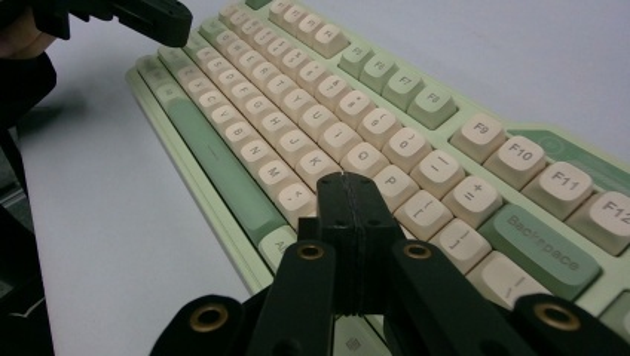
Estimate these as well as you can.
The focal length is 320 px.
### Any idea how wide the Backspace key is?
1.7 cm

### If you stretched a string from the Backspace key at column 546, row 248 straight to the space bar at column 216, row 168, how long would it be?
14.9 cm

